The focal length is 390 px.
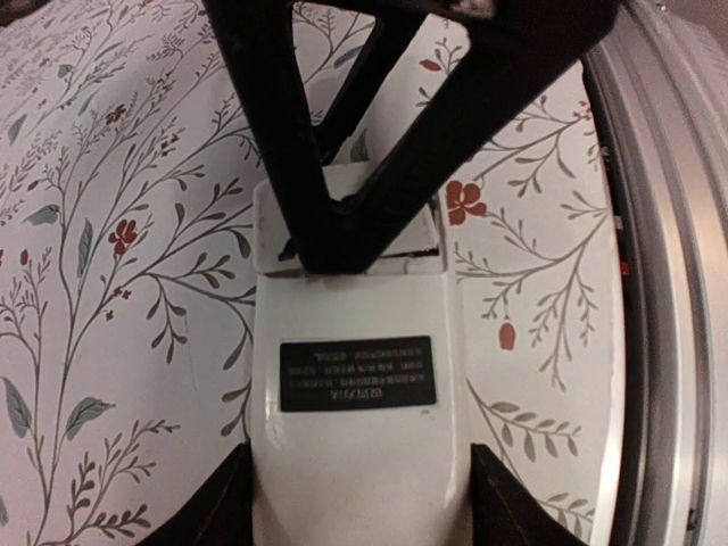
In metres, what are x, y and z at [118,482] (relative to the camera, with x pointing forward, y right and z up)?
(0.098, -0.080, -0.071)

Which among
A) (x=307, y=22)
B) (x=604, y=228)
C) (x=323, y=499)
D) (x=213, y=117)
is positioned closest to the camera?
(x=323, y=499)

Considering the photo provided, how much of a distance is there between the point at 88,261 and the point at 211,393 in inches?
3.24

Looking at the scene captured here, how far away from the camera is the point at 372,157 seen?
0.142m

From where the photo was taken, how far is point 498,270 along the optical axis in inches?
4.71

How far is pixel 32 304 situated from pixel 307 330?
0.443 ft

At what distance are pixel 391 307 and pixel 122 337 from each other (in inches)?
3.80

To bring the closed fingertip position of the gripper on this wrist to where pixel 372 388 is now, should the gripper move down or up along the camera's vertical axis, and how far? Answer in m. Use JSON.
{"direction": "up", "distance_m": 0.023}

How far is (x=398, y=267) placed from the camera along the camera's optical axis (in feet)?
0.334

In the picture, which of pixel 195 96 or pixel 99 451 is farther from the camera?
pixel 195 96

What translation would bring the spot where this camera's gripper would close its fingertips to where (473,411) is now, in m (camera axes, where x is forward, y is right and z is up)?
(0.009, 0.032, 0.011)

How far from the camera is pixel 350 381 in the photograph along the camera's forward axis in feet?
0.297

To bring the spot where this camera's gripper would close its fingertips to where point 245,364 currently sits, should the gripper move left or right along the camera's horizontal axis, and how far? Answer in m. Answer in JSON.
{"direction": "left", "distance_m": 0.036}

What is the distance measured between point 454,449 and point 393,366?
25mm

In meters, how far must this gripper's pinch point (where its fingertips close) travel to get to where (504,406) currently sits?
0.043

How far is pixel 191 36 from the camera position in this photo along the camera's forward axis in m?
0.199

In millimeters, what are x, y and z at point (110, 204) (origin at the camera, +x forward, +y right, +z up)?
(145, -110, 28)

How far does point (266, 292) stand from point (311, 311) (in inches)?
0.51

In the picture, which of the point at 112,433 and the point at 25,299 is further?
the point at 25,299

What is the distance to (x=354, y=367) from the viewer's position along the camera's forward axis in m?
0.092

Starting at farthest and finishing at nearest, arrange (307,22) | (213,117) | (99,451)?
(307,22) → (213,117) → (99,451)

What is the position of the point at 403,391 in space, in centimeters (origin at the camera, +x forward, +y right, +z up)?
(8.9, 1.0, -2.9)

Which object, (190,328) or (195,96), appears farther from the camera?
(195,96)

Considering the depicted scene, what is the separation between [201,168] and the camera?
14.7 centimetres

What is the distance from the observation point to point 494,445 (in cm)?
9.8

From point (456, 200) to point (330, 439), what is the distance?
3.49 inches

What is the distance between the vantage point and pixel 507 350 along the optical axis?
0.109 meters
